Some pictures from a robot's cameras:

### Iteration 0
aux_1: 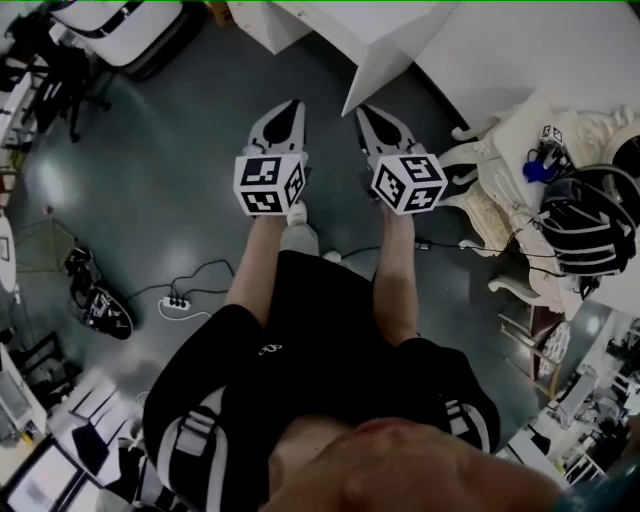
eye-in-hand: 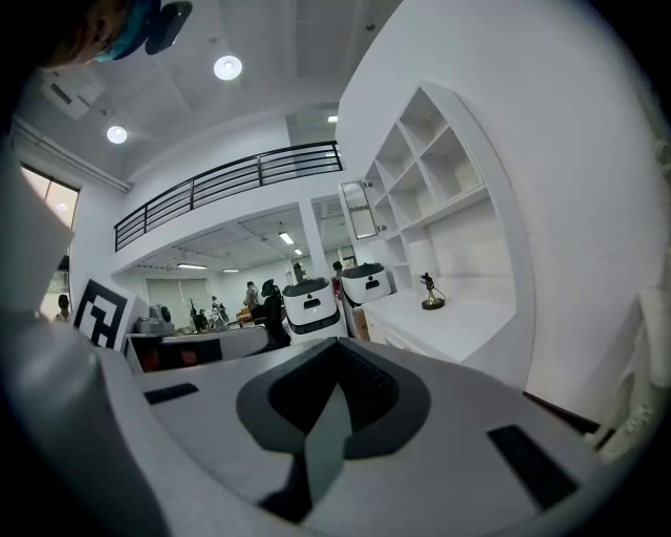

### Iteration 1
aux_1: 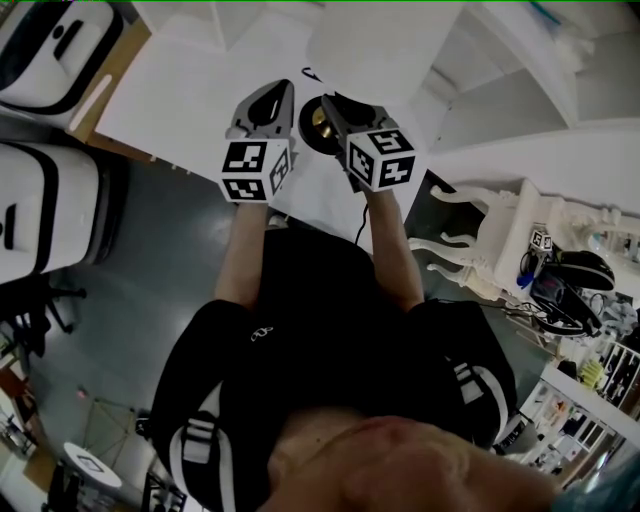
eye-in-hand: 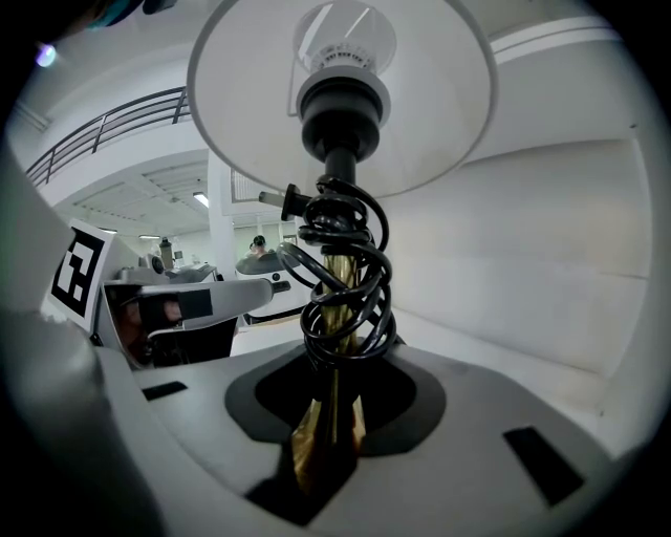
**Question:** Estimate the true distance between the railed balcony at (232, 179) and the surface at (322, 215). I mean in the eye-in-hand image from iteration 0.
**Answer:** 204 cm.

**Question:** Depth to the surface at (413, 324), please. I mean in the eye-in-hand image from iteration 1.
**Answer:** 48 cm.

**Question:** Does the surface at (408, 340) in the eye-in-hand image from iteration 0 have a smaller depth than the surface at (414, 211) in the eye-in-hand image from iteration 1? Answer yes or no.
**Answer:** No.

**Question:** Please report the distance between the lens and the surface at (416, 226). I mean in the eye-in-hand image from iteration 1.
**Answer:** 44 cm.

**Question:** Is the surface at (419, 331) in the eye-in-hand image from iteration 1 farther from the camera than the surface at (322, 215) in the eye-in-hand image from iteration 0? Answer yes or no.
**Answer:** No.

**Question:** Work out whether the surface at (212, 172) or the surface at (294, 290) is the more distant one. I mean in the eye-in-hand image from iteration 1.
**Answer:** The surface at (212, 172).

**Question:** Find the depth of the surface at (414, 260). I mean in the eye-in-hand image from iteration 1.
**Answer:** 47 cm.

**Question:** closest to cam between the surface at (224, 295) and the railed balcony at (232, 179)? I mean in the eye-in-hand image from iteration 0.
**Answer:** The railed balcony at (232, 179).

